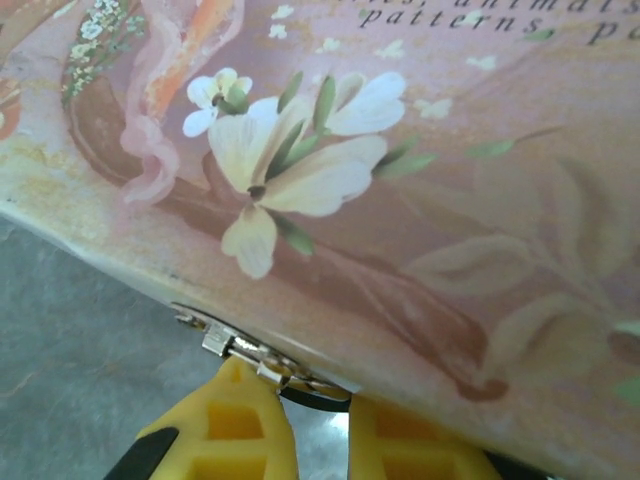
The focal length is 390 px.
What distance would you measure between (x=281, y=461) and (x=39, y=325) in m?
0.333

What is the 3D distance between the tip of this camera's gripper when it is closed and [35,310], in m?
0.315

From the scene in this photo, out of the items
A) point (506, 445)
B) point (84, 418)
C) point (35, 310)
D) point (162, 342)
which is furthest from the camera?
point (35, 310)

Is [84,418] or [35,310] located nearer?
[84,418]

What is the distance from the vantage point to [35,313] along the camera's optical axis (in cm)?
30.7

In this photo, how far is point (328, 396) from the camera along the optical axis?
0.075m

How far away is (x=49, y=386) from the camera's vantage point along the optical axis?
0.993 feet

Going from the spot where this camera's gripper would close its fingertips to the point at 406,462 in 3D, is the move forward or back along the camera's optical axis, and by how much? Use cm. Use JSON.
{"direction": "back", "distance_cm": 3.5}

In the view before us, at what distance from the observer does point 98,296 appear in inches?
10.84

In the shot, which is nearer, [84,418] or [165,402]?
[165,402]

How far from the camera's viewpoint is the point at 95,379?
0.280 metres

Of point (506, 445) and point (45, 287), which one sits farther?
point (45, 287)

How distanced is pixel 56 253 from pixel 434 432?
1.052 ft

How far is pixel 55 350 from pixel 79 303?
0.162 ft

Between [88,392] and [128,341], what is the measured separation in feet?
0.201

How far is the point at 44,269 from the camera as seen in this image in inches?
11.84

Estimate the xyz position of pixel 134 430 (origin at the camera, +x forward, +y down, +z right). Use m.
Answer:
(0.264, 0.132, -0.129)

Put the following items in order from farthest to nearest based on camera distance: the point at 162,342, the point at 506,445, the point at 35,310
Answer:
the point at 35,310 > the point at 162,342 > the point at 506,445

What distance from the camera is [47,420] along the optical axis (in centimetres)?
30.5

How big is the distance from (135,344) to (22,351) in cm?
13.3

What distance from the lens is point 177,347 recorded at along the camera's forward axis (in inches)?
9.67

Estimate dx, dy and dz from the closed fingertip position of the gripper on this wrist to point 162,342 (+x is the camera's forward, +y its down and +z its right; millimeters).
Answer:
(158, 33, -105)

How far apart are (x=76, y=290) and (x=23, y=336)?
0.081 m

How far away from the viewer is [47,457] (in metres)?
0.306

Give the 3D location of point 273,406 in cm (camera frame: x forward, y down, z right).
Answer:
(7.1, 3.1, -0.9)

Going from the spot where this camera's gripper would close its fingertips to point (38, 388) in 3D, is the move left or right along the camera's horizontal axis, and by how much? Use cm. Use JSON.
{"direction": "left", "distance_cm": 22.8}

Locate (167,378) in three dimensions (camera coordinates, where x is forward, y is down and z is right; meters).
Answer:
(0.250, 0.091, -0.101)
